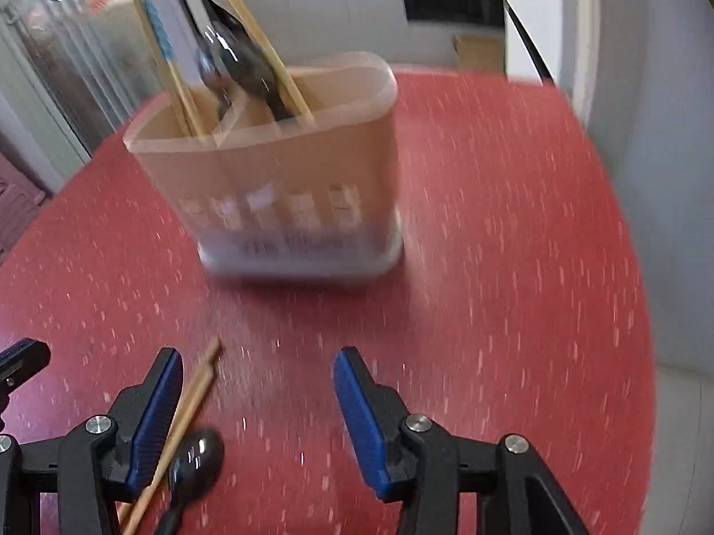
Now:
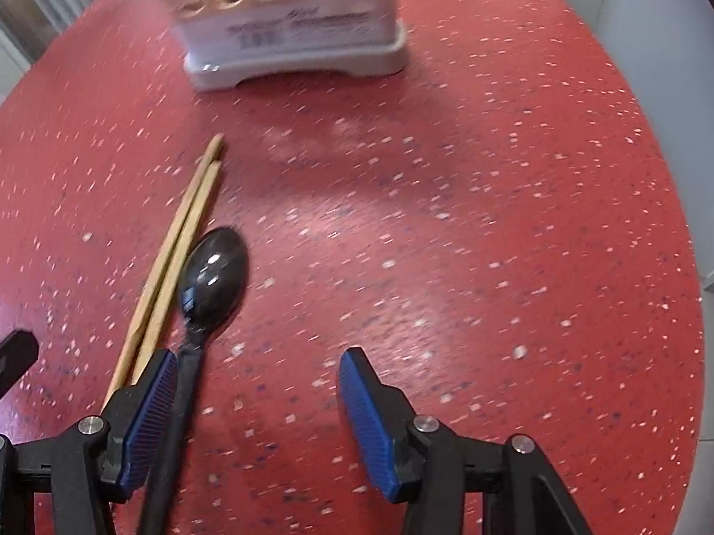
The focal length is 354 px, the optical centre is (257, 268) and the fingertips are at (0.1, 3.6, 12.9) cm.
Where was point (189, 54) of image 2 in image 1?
[200, 248]
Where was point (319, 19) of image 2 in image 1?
[312, 242]
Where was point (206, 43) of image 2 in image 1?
[214, 245]
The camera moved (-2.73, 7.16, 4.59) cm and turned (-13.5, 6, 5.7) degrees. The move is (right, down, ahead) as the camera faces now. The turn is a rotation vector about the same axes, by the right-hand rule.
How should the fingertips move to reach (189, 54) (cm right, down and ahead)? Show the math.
Match in image 1: (200, 248)
Lens distortion: too large to triangulate
Depth by eye ≈ 19.6 cm
Right of the camera ≈ -4.4 cm
Down from the camera ≈ -14.0 cm
From the fingertips = (right, down, depth) - fingertips = (-4.4, -14.0, 19.6) - (0.1, 3.6, 12.9) = (-4.5, -17.6, 6.7) cm
Would the fingertips close on that exact spot? no
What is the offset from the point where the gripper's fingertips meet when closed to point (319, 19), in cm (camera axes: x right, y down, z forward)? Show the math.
Match in image 1: (312, 242)
Lens distortion: too large to triangulate
Depth by eye ≈ 15.7 cm
Right of the camera ≈ 3.4 cm
Down from the camera ≈ -13.8 cm
From the fingertips = (right, down, depth) - fingertips = (3.4, -13.8, 15.7) - (0.1, 3.6, 12.9) = (3.3, -17.4, 2.8) cm
Would the fingertips close on that exact spot? no
